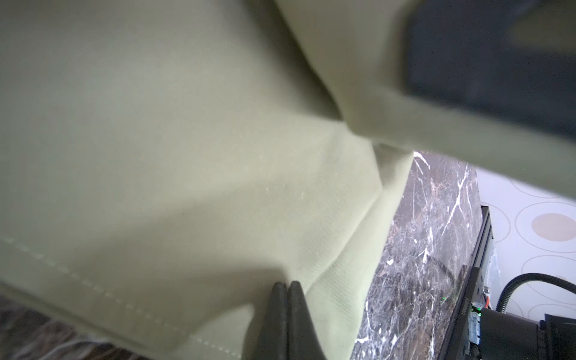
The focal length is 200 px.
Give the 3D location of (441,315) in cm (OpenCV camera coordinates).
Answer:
(18.8, 15.2, 24.2)

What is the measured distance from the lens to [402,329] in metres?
0.179

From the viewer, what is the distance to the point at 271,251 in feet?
0.314

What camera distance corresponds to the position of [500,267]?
1.623ft

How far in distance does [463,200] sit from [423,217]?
18.7cm

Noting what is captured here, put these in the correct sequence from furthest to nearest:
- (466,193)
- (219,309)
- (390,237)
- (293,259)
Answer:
(466,193), (390,237), (293,259), (219,309)

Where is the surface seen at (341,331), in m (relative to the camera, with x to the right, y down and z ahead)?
(0.035, 0.089, 0.127)

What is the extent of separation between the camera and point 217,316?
0.081 meters

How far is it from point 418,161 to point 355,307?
0.171 m

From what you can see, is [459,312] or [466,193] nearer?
[459,312]

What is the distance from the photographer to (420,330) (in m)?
0.203

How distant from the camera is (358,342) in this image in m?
0.138

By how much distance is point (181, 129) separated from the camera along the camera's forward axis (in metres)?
0.066

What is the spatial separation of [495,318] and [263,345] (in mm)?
367

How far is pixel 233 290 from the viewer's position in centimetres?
8.5

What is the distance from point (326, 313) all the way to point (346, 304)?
1.8cm

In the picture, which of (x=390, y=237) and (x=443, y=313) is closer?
(x=390, y=237)
